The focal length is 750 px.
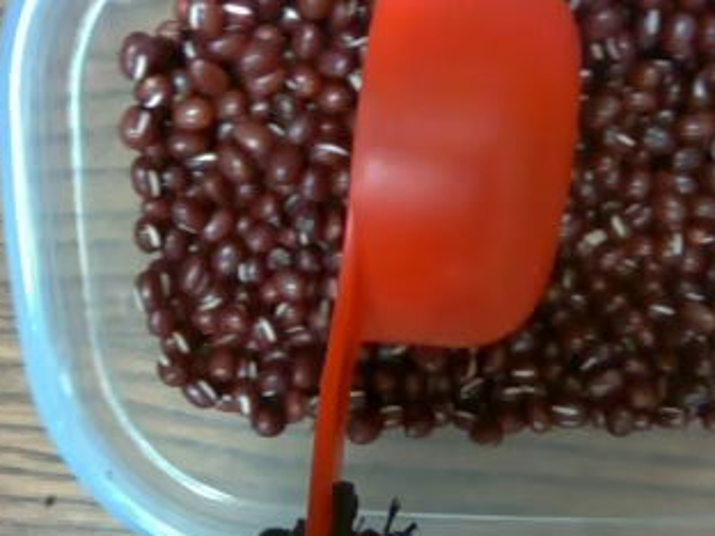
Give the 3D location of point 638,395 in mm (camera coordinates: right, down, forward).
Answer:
(55, 25, 145)

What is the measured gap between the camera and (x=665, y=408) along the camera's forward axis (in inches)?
5.75

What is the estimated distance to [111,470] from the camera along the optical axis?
0.194 meters

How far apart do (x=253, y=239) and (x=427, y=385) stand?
0.151 feet

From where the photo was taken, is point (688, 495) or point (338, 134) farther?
point (688, 495)

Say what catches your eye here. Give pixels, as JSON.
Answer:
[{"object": "clear tub", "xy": [42, 351]}, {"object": "orange scoop", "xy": [454, 166]}]

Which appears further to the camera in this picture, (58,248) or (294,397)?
(58,248)

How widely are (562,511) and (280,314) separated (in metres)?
0.098

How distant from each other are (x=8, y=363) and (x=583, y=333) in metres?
0.146

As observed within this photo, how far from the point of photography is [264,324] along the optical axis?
0.484 ft

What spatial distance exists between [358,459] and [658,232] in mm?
95

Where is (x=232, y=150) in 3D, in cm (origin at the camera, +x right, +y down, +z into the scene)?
(-2.5, -2.3, 14.7)

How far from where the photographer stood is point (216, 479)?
19.6 centimetres

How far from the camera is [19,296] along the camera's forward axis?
18.7 centimetres

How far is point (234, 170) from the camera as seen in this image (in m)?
0.146

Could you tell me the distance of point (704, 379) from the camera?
0.475 feet

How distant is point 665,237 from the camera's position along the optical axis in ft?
0.470
